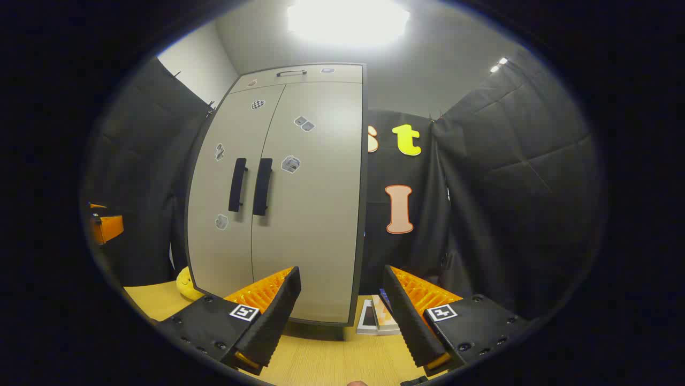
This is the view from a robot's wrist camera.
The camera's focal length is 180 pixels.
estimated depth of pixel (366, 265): 0.870 m
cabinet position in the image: (299, 203)
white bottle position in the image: not in the image
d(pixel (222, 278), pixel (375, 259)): 0.758 m
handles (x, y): (263, 187)
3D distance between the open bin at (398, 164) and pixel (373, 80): not visible
